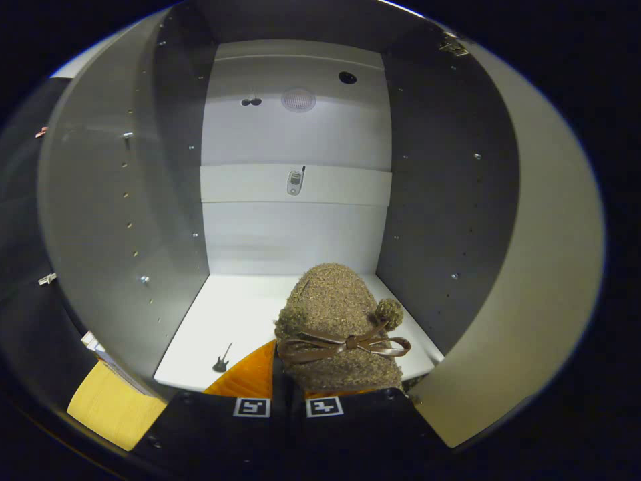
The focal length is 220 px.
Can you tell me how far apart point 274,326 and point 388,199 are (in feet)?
1.059

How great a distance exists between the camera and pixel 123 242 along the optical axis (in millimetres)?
129

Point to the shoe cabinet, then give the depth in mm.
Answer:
(124,221), 130 mm

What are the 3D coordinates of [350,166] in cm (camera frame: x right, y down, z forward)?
(5.6, -15.1, 37.0)

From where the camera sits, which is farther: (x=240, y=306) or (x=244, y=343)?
(x=240, y=306)

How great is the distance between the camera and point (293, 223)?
0.386 metres

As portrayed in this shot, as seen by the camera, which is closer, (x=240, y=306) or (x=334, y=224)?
(x=240, y=306)

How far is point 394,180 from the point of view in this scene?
38.0cm

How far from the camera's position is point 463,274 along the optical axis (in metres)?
0.212

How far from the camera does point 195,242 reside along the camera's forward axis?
0.313 metres

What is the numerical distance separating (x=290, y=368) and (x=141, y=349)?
161mm

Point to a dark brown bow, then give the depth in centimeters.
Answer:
[349, 344], 10.7 centimeters

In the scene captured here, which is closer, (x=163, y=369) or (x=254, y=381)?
(x=254, y=381)

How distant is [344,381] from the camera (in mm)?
85

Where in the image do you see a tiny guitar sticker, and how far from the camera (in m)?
(220,366), 0.177 m

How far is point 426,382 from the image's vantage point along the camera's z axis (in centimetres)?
21.4

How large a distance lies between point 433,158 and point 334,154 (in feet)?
0.565

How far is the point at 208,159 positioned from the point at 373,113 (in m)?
0.318

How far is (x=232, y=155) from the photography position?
0.325 metres

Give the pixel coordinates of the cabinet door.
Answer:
[531,268]

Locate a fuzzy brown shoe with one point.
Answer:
[335, 314]

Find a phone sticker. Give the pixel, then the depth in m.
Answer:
(295, 182), 0.360 m

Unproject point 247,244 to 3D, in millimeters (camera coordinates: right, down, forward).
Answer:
(-133, 7, 383)
